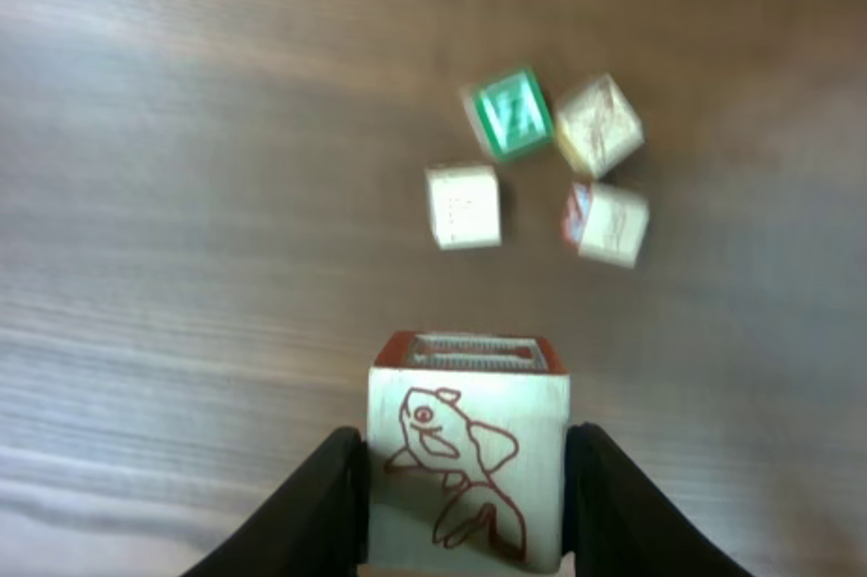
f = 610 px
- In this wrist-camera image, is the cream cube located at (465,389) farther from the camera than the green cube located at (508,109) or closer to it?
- Closer
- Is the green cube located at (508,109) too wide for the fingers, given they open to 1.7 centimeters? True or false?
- True
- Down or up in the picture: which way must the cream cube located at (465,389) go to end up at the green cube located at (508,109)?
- Up
